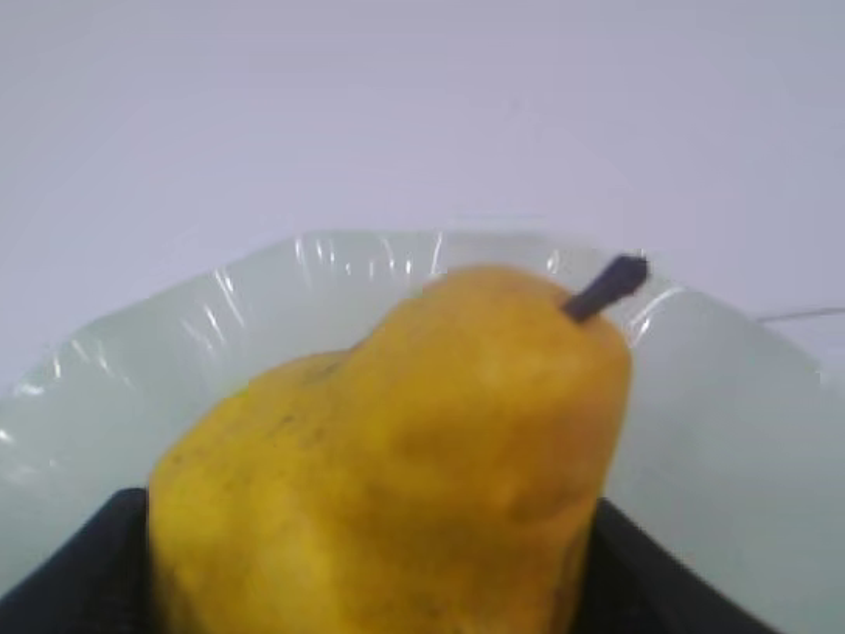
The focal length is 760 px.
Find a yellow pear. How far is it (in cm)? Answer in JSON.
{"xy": [370, 521], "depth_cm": 8.9}
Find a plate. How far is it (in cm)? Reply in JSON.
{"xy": [729, 465], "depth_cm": 18.4}
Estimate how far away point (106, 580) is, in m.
0.091
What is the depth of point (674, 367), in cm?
19.9
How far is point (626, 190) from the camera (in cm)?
33.2
